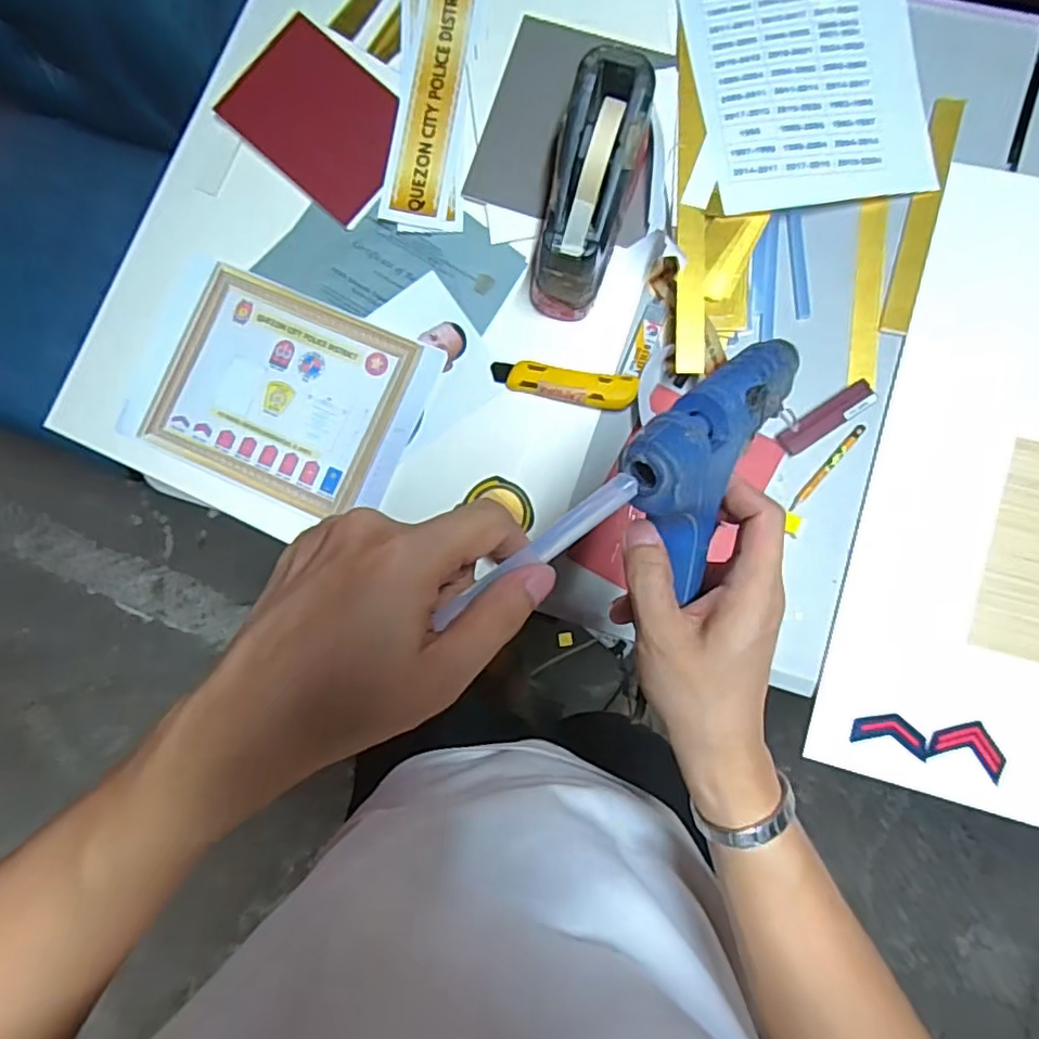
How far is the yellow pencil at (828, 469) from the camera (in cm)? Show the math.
Opposite edges: (864, 425), (789, 510)
Real span parallel to the image plane: about 10.8 cm
Span in pixels = sqrt((864 - 789)^2 + (510 - 425)^2) = 113 px
Focal length: about 660 px
Distance = focal length * real span / span in pixels = 660 * 10.8 / 113 = 63.1 cm
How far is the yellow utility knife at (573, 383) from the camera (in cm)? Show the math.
Opposite edges: (491, 375), (637, 394)
Real span parallel to the image plane: about 14.5 cm
Span in pixels = sqrt((637 - 491)^2 + (394 - 375)^2) = 147 px
Distance = focal length * real span / span in pixels = 660 * 14.5 / 147 = 65.1 cm
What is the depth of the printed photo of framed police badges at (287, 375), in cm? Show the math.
Opposite edges: (176, 345), (404, 446)
Real span parallel to the image plane: about 25.9 cm
Span in pixels = sqrt((404 - 176)^2 + (446 - 345)^2) = 249 px
Distance = focal length * real span / span in pixels = 660 * 25.9 / 249 = 68.7 cm
